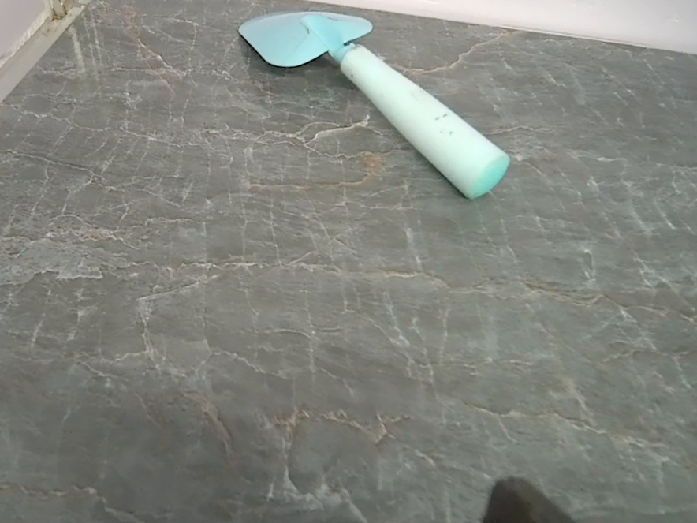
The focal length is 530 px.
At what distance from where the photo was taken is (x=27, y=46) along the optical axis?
1.148ft

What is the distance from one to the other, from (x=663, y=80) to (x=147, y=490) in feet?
1.224

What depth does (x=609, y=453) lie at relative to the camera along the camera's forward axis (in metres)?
0.221

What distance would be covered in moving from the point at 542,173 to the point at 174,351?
0.209 meters

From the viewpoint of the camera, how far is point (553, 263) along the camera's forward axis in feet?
0.888

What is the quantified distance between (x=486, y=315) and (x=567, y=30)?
0.261 m

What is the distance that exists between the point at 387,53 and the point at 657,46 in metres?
0.186

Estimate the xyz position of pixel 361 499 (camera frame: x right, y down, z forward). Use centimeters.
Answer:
(0.2, 7.4, 19.1)

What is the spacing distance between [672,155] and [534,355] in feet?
0.532

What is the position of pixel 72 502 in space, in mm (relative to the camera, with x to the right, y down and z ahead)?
(-92, 76, 168)

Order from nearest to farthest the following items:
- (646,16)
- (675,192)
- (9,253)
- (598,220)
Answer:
(9,253) < (598,220) < (675,192) < (646,16)

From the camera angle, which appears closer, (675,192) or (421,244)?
(421,244)

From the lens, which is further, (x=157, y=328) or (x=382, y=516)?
(x=157, y=328)

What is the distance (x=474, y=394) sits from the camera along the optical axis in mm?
223

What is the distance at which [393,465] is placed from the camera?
0.200 meters

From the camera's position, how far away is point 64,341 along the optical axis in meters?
0.198

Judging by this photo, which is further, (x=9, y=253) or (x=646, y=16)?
(x=646, y=16)

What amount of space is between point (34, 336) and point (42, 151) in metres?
0.110

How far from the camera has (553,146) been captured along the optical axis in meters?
0.323

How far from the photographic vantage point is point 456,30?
38.5cm

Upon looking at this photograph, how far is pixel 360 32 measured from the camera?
0.322 meters

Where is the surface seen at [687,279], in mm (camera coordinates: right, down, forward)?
(142, 5, 279)

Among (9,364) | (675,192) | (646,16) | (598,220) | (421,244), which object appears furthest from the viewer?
(646,16)
